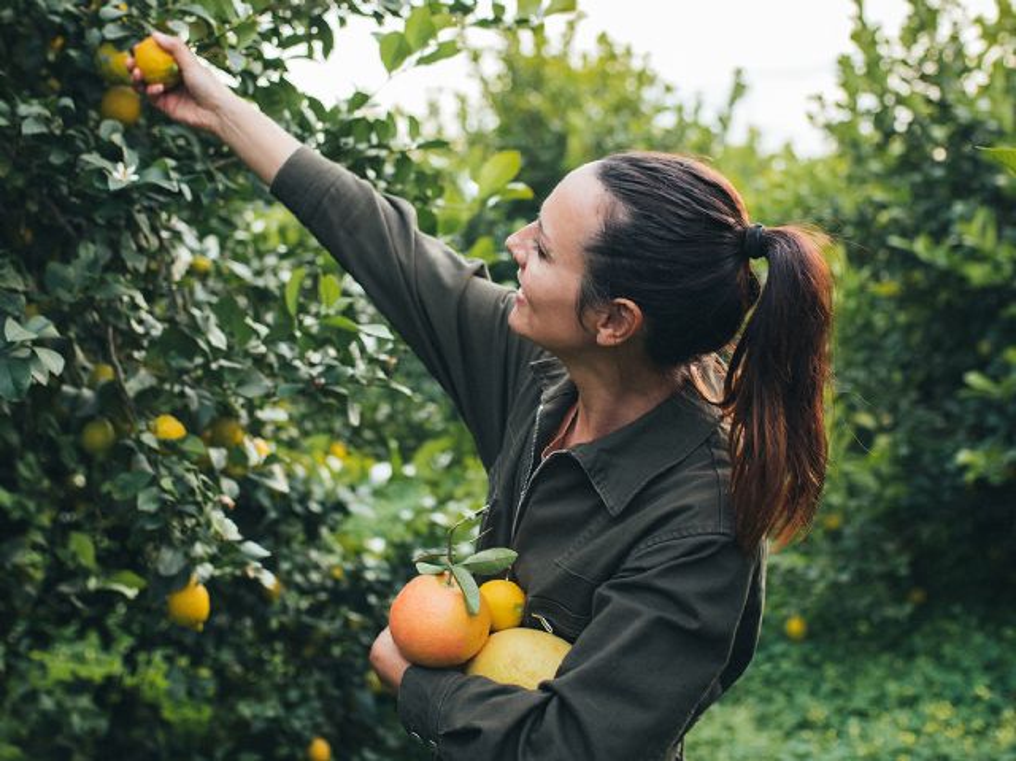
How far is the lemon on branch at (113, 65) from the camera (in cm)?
185.8
